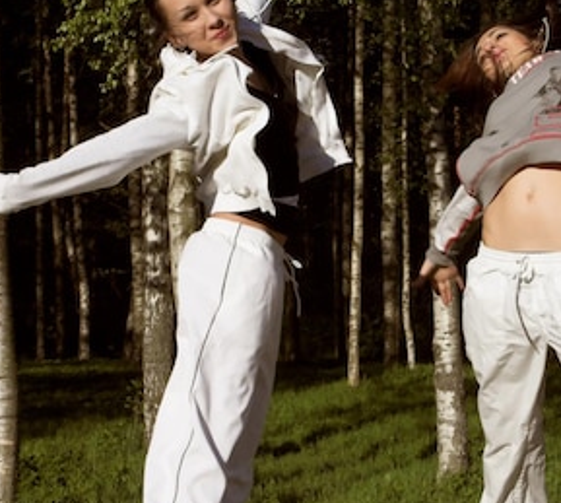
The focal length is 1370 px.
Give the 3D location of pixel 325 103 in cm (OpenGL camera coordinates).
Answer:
(17, 56, -518)

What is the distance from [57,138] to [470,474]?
934 inches

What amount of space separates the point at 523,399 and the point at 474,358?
27 cm

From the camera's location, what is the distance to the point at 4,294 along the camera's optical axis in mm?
11939

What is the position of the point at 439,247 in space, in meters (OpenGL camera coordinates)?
(0.68, 0.02, -5.84)

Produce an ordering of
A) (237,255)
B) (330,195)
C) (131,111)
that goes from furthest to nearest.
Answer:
1. (330,195)
2. (131,111)
3. (237,255)

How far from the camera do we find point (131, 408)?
59.0ft

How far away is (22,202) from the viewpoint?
449 cm

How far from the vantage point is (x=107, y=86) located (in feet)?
41.3

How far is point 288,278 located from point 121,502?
752 centimetres

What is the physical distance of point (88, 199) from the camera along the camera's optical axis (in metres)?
34.2

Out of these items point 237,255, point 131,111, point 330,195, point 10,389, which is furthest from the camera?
point 330,195

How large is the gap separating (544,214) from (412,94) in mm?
11364

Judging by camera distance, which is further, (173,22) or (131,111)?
(131,111)

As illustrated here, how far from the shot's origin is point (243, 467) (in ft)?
16.3

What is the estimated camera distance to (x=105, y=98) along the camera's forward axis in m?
29.3

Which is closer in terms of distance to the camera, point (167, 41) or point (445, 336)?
point (167, 41)

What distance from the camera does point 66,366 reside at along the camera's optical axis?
27.6 meters

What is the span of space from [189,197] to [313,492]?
118 inches

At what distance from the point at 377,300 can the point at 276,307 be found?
36613 millimetres

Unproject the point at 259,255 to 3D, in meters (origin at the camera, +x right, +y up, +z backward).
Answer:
(-0.07, -0.01, -4.90)

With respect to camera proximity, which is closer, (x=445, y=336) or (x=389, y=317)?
(x=445, y=336)

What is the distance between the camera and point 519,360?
5.46 meters
